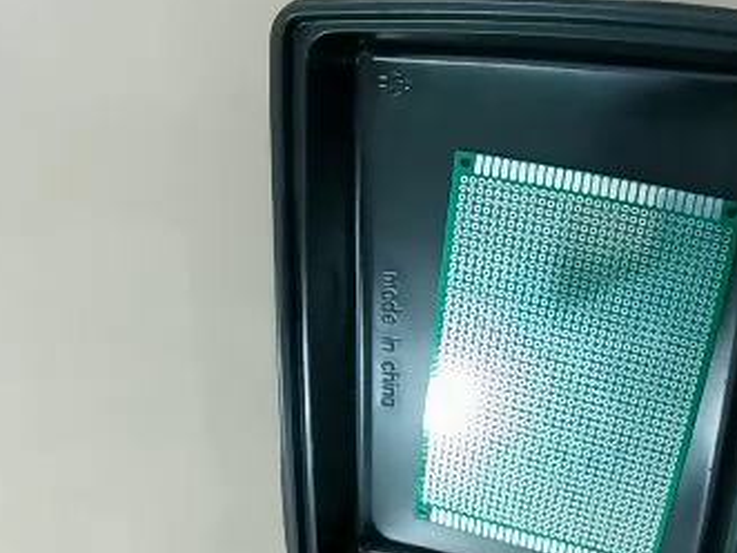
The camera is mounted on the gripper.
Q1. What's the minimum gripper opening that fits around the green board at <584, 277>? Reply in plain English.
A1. A grasp on the green board at <584, 277> requires a jaw opening of about 7.9 cm.

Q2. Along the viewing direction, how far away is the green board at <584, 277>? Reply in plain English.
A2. The camera sees the green board at <584, 277> at a depth of 22.0 cm.

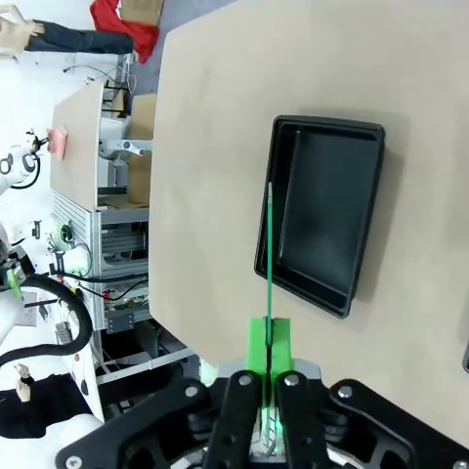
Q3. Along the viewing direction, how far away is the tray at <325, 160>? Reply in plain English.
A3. The camera sees the tray at <325, 160> at a depth of 36.7 cm.

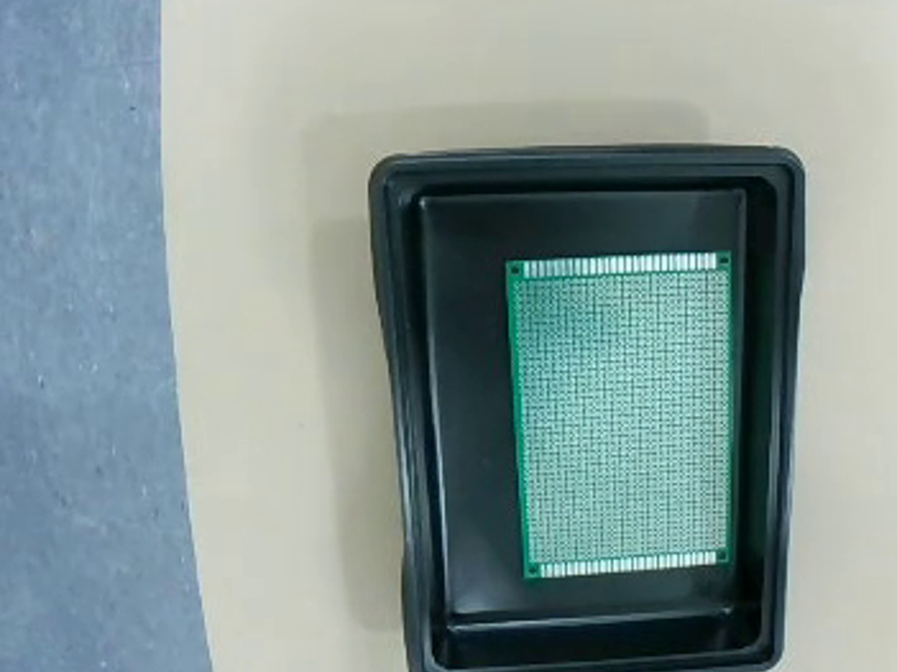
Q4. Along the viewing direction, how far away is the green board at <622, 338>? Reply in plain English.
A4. The camera sees the green board at <622, 338> at a depth of 32.1 cm.

